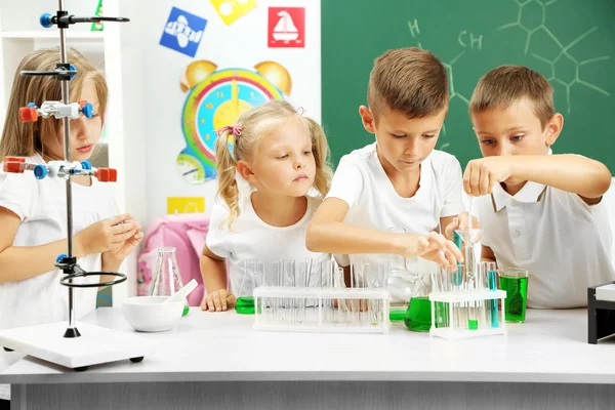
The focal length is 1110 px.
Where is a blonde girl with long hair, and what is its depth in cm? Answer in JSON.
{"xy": [269, 199], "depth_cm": 217.5}
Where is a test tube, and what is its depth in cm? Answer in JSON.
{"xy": [493, 287], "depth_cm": 178.7}
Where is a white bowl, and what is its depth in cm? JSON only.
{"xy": [152, 313], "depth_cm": 178.1}
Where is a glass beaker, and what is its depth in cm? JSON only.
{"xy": [167, 276], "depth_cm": 188.0}
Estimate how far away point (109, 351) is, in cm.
160.5
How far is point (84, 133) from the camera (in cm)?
197.2
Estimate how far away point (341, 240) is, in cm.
186.8
